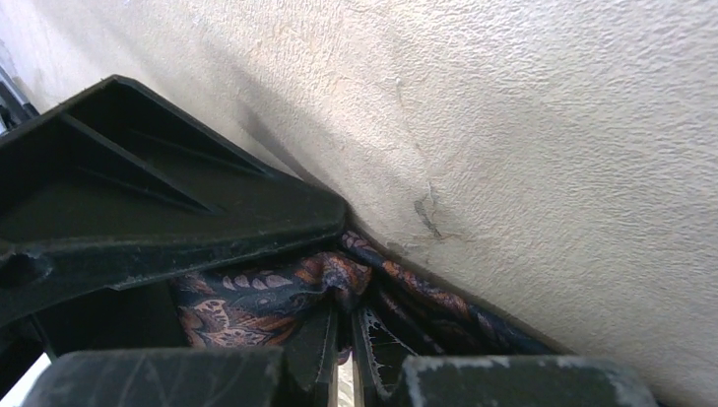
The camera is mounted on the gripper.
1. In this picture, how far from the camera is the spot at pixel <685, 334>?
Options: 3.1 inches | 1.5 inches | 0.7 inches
3.1 inches
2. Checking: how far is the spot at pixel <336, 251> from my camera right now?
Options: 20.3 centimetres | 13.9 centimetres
13.9 centimetres
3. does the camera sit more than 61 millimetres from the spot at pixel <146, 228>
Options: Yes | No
Yes
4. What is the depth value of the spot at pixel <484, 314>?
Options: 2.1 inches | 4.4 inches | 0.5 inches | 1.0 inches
4.4 inches
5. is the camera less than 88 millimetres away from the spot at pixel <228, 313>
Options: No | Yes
No
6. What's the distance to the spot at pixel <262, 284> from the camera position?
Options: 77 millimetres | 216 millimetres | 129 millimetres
129 millimetres
